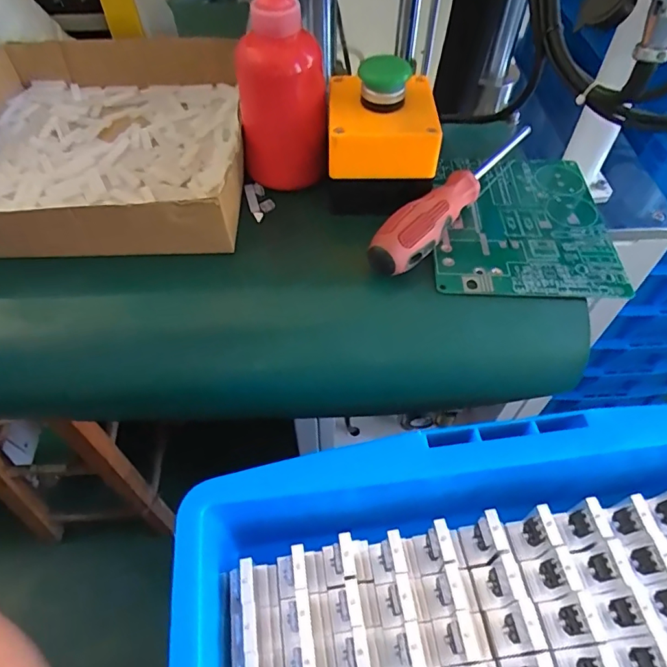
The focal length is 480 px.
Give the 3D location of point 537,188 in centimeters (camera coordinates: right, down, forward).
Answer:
(15.6, -11.1, 37.1)

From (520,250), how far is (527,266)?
14 mm

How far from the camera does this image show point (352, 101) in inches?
12.91

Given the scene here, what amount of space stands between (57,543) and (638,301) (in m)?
1.26

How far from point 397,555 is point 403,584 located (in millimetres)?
17

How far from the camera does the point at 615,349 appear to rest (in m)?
0.99

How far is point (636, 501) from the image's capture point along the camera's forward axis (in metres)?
0.33

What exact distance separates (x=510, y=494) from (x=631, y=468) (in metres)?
0.09

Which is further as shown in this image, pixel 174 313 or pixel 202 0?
pixel 202 0

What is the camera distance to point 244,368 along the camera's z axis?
321 millimetres

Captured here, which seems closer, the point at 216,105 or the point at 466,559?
the point at 466,559

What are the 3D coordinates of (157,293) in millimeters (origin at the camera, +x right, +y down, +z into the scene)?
(-117, -27, 322)

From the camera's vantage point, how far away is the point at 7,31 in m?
0.47

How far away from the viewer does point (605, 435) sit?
0.32 m

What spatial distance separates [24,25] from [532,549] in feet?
2.12

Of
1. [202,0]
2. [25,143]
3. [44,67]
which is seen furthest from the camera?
[202,0]

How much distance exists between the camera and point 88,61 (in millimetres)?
476

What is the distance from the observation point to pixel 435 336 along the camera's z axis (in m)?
0.31

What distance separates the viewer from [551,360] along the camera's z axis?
317 mm

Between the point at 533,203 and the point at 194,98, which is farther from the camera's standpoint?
the point at 194,98

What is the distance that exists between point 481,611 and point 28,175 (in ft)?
1.46

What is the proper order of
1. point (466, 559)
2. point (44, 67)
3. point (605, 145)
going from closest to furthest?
1. point (466, 559)
2. point (44, 67)
3. point (605, 145)

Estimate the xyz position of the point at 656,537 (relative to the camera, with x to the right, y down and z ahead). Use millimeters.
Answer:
(208, 131, 316)
